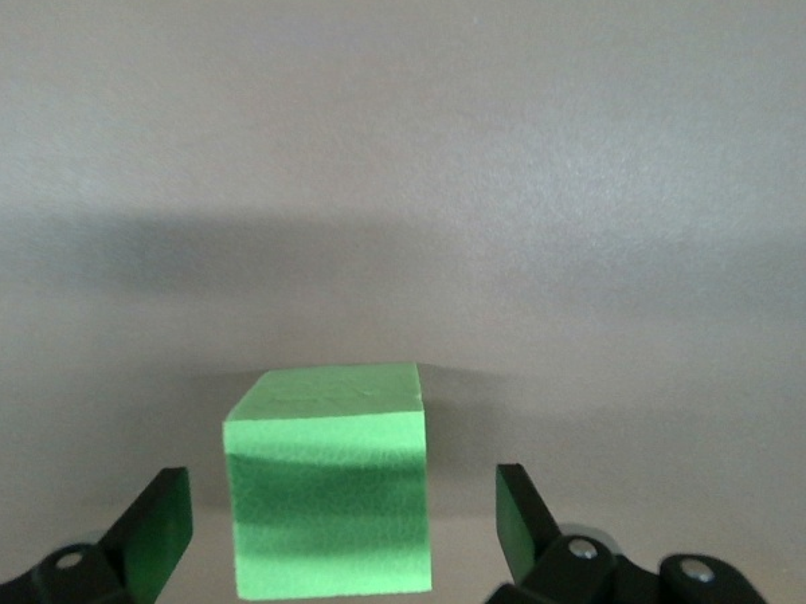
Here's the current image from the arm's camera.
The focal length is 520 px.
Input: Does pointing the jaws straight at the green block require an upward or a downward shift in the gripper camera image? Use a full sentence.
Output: Going by the hand-eye camera, the hand must shift toward the green block up.
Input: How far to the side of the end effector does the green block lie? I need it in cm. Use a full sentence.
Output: For the fingers to line up with the green block, the hand should shift 0.5 centimetres to the left.
